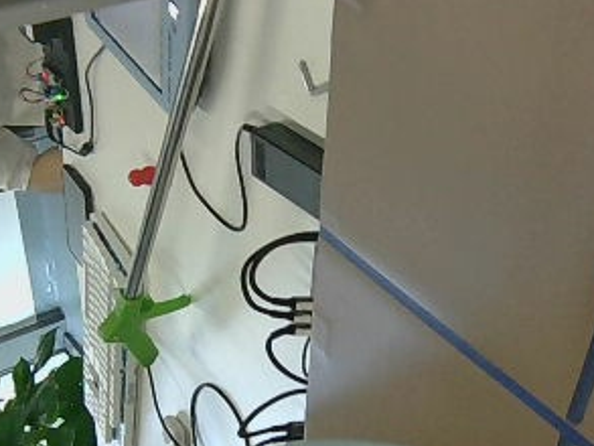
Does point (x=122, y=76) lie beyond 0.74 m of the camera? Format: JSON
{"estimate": true}
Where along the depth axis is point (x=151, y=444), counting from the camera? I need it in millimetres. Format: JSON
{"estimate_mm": 1410}
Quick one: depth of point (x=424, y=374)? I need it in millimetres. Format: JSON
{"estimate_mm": 640}
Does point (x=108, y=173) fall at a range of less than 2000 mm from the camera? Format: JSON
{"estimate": true}
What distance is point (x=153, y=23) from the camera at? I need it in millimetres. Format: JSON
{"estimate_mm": 917}
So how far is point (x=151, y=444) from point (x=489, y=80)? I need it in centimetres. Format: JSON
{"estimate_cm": 103.9}
